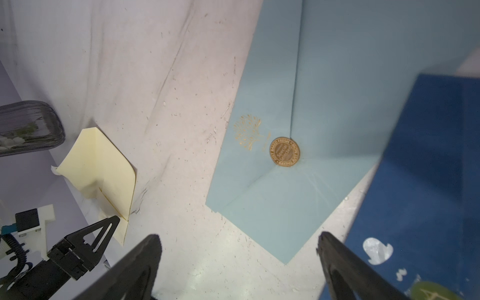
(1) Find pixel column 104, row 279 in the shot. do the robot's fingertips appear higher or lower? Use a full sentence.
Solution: The robot's fingertips are higher in the shot.
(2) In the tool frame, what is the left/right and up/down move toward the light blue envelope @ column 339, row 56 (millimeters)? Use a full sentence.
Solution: The alignment correction needed for the light blue envelope in the gripper's own frame is 63 mm to the right and 88 mm up.
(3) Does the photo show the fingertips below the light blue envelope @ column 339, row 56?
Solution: Yes.
